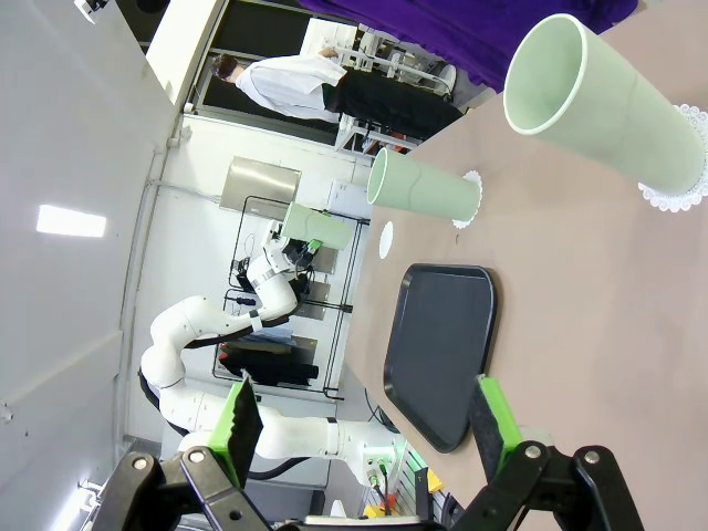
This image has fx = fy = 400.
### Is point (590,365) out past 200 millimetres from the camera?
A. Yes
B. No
A

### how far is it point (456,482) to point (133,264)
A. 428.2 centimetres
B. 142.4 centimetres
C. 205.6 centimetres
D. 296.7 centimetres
A

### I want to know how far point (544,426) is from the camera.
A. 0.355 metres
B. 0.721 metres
A

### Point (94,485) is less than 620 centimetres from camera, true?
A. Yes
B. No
A

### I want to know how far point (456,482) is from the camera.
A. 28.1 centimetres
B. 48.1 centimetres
B

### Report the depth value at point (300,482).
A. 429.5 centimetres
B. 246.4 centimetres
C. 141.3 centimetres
A

